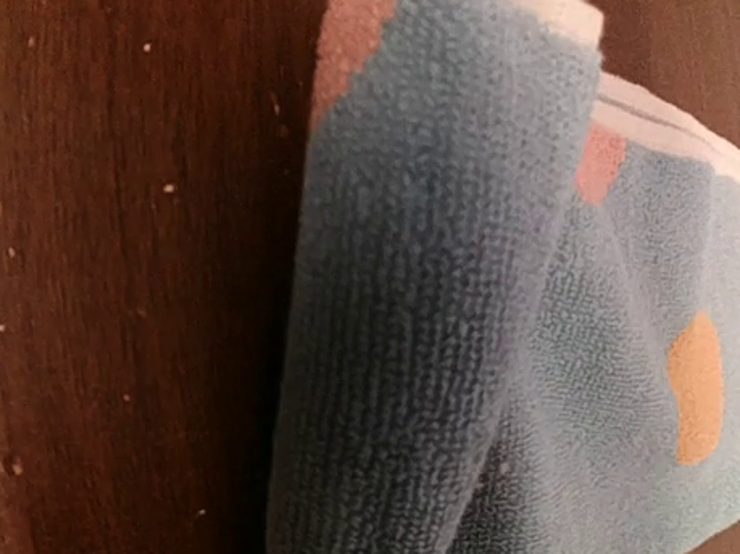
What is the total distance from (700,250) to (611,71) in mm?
55

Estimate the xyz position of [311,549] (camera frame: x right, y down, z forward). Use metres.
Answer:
(-0.007, 0.036, 0.065)

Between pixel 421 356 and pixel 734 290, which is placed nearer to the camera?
pixel 421 356

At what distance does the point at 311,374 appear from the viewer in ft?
0.206

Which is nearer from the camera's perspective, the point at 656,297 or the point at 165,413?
the point at 165,413

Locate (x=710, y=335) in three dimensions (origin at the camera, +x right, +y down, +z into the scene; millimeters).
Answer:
(103, 16, 143)

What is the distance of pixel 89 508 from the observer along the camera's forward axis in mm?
72

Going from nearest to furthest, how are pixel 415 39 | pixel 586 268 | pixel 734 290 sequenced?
1. pixel 415 39
2. pixel 586 268
3. pixel 734 290

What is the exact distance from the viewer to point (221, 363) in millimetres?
83

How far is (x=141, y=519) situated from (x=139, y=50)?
0.243ft

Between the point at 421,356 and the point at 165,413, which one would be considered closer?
the point at 421,356

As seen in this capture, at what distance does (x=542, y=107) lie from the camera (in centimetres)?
5.6

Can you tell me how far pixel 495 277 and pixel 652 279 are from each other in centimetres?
8.6

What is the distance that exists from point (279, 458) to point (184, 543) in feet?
0.101

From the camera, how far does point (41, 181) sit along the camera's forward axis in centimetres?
6.7

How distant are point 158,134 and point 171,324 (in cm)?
2.9

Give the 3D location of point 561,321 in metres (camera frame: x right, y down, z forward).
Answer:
(0.037, 0.008, 0.101)

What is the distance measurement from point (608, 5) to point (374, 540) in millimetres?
145

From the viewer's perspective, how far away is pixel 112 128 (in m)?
0.072

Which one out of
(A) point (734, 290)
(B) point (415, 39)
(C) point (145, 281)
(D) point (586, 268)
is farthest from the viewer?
(A) point (734, 290)

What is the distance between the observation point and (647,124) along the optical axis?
0.128 m

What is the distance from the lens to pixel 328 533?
64 mm

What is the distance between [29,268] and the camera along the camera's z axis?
6.7 cm
